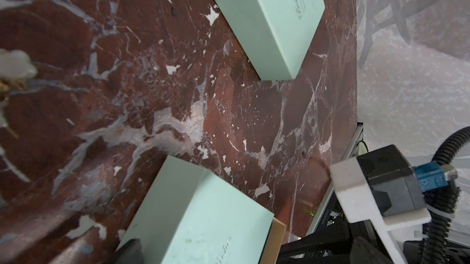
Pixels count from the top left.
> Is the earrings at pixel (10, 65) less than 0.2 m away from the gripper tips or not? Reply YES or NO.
YES
